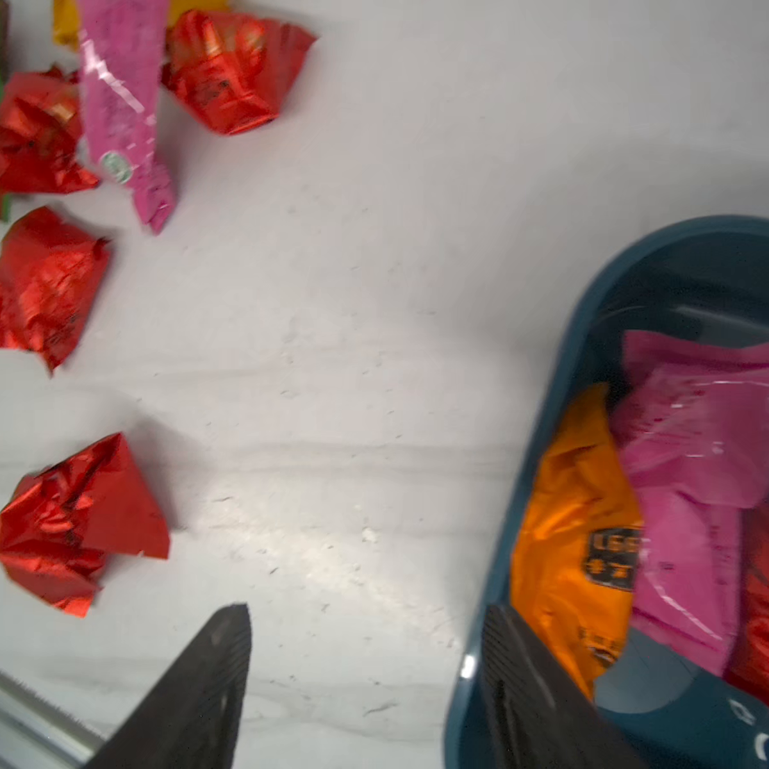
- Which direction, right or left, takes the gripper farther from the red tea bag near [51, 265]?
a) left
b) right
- b
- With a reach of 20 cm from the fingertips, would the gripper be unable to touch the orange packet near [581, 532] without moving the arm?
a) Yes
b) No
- b
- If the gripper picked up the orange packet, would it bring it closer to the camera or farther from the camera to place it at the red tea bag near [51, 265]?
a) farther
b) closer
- a
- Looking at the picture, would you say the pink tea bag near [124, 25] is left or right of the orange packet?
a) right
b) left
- b
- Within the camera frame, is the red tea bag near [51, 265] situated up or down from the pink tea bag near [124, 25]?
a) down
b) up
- a
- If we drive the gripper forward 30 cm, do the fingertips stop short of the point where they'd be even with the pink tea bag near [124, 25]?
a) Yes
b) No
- b
